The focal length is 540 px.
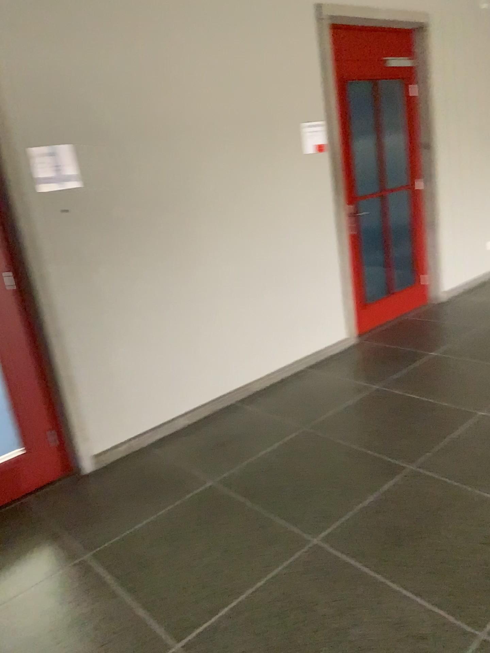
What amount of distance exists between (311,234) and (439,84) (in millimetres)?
2031

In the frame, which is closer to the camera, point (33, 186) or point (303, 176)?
point (33, 186)

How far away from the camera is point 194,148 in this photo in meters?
3.24

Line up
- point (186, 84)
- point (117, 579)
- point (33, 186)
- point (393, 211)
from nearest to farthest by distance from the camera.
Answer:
point (117, 579)
point (33, 186)
point (186, 84)
point (393, 211)

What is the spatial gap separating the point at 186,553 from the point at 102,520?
51 centimetres

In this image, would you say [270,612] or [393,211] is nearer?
[270,612]

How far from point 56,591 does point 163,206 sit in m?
2.02

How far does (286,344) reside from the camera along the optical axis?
3.95 meters

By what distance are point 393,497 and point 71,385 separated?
1712mm

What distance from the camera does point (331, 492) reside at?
96.6 inches

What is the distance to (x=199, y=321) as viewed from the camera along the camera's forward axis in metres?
3.42

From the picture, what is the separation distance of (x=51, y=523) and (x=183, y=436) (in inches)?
36.2

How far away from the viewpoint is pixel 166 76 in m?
3.06

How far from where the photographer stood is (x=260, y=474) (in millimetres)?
2688

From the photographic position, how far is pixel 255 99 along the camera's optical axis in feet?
11.5

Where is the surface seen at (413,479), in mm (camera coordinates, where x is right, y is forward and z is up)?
(768, 2457, -726)

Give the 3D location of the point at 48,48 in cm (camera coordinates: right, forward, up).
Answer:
(-94, 262, 131)

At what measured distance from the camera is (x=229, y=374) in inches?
143

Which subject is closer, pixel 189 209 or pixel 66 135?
pixel 66 135

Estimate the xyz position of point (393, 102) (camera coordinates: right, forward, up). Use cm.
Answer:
(130, 471, 189)

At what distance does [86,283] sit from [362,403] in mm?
1755

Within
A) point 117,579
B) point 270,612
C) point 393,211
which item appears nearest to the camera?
point 270,612

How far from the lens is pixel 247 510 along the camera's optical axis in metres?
2.42
